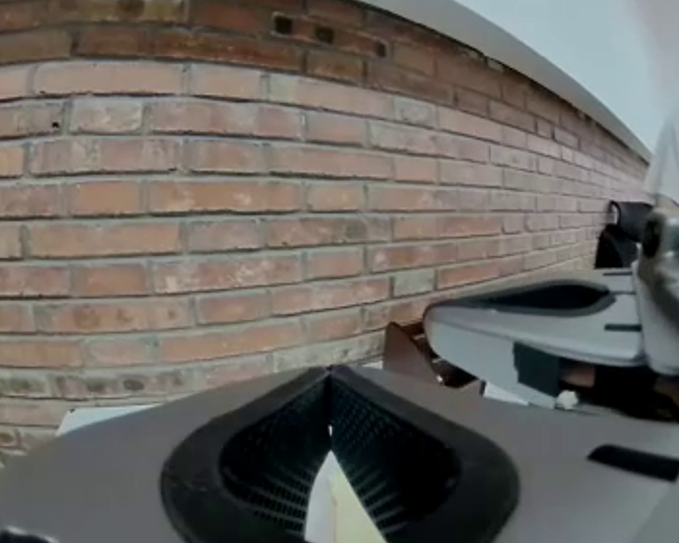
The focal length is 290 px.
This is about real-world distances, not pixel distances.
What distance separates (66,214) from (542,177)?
109.1cm

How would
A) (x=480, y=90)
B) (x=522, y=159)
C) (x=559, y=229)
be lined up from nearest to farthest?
(x=480, y=90)
(x=522, y=159)
(x=559, y=229)

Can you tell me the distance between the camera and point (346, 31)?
0.411 meters

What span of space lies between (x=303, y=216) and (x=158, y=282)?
0.243m

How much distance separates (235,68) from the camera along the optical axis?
357mm

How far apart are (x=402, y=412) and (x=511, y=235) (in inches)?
30.85

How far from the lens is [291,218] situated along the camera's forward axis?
0.451 m

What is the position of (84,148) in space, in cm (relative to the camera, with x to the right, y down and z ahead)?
(-34.6, -15.8, 29.5)

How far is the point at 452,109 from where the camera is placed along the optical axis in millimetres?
547

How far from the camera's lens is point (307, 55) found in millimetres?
396

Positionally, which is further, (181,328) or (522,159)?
(522,159)

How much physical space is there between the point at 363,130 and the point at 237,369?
0.460m

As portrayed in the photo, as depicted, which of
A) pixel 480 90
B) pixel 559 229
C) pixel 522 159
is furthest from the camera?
pixel 559 229

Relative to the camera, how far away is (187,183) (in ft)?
1.212

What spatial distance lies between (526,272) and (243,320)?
2.560 ft

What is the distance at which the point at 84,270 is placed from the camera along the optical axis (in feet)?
1.087

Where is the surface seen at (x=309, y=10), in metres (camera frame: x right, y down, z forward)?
(-0.048, -0.432, 0.374)

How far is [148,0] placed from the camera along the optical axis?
26.9 centimetres

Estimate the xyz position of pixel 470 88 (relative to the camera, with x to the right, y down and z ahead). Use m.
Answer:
(0.303, -0.410, 0.556)

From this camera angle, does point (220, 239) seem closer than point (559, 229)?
Yes

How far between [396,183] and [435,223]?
0.130 meters

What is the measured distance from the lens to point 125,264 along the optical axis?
356 millimetres

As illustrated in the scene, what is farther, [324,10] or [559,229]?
[559,229]
